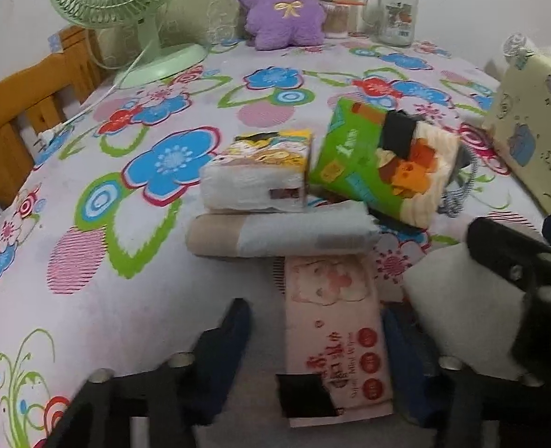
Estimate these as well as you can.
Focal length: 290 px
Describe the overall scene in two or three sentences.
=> A table is covered with a white cloth printed with colourful flowers, and several small packs and wrapped items are grouped together on it. More objects stand towards the far side of the table. Dark gripper parts show along the bottom and right edges of the view.
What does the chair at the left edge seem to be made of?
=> The chair seems to be made of wood.
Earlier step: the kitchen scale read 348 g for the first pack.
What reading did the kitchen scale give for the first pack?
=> The kitchen scale read 348 g for the first pack.
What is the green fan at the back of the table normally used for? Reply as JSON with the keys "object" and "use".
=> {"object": "fan", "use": "blowing air to cool people or a room"}
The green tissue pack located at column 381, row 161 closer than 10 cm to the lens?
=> no
